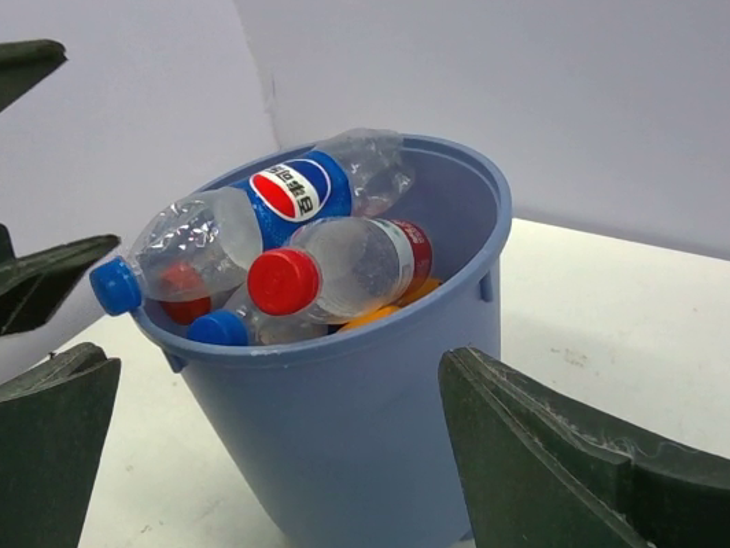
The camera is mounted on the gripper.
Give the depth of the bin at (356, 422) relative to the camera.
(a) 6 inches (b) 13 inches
b

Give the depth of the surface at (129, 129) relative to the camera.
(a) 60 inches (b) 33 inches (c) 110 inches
b

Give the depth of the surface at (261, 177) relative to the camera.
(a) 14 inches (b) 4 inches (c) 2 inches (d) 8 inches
a

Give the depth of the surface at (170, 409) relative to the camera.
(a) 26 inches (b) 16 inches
a

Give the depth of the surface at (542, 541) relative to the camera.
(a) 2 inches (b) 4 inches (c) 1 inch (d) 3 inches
b

